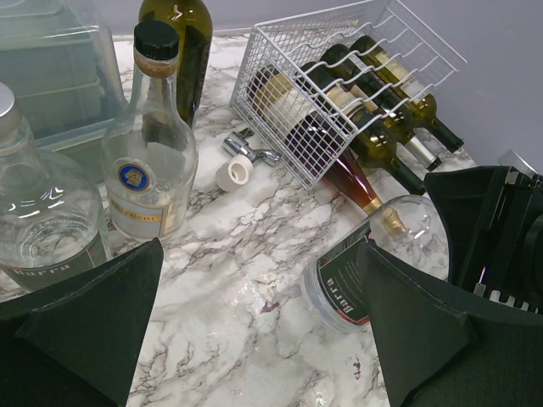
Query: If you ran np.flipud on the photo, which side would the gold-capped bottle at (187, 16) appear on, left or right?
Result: left
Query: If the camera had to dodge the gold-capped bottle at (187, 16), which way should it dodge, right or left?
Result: right
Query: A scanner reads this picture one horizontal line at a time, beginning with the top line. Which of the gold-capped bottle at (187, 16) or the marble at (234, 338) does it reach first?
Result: the gold-capped bottle
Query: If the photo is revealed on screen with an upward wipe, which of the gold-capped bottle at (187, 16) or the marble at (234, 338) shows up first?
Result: the marble
